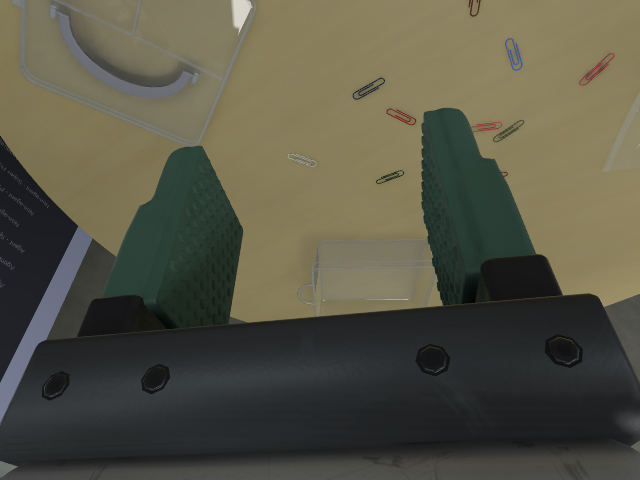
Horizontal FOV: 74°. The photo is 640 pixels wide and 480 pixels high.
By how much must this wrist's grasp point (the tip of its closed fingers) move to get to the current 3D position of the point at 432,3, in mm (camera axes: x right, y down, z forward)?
(77, -143, 161)

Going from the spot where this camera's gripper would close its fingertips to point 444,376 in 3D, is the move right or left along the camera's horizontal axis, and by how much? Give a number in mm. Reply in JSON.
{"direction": "right", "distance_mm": 17}

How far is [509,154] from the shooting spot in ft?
1.280

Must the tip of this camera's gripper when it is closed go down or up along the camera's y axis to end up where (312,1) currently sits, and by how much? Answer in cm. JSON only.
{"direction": "up", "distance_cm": 14.5}

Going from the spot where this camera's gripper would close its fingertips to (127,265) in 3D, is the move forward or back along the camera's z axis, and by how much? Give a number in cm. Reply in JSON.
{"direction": "back", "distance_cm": 3.6}

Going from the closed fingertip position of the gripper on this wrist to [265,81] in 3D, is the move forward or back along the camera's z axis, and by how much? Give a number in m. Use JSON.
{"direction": "forward", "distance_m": 0.206}

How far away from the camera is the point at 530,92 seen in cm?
34.2

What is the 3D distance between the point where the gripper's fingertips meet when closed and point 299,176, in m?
0.287

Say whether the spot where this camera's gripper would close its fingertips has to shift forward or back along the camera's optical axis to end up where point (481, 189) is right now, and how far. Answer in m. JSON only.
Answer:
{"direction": "back", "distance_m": 0.041}

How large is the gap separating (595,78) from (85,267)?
1074 millimetres

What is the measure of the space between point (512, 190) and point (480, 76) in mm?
139

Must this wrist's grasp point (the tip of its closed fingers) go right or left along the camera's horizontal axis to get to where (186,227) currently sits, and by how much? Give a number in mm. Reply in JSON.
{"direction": "left", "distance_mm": 33}

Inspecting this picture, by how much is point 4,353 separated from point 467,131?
0.942 metres

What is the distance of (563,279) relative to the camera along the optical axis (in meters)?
0.543

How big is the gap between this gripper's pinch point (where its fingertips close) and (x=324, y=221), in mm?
332

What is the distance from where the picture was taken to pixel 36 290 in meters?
0.864

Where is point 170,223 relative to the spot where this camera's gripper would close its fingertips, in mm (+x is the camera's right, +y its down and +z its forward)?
(-36, 15, -29)

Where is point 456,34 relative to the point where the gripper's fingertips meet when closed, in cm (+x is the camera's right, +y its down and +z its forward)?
(9.8, -13.0, 17.7)

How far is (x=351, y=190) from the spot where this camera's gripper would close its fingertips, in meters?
0.300

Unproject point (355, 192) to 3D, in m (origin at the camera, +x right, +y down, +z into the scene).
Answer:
(0.036, -0.048, 0.428)
